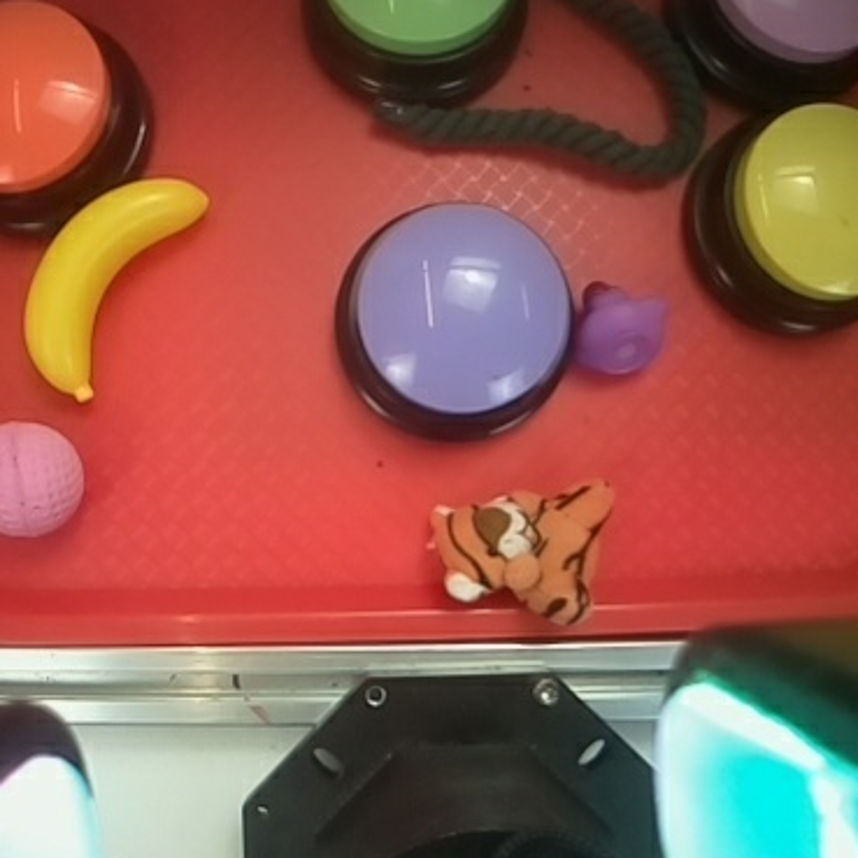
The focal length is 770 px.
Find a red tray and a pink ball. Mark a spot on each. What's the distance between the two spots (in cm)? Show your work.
Red tray: pixel (268, 568), depth: about 29.2 cm
Pink ball: pixel (24, 480), depth: about 25.4 cm
Offset in the image plane: about 8.3 cm
Depth offset = 29.2 - 25.4 = 3.8 cm
Straight-line distance = sqrt(offset in the image plane^2 + depth offset^2) = sqrt(8.3^2 + 3.8^2) = 9.1 cm
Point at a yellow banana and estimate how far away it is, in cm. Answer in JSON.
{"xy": [105, 275], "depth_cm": 28.0}
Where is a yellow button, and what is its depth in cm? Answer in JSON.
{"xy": [828, 205], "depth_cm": 27.5}
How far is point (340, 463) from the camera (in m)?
0.293
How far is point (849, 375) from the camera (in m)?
0.299
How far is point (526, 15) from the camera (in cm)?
30.0
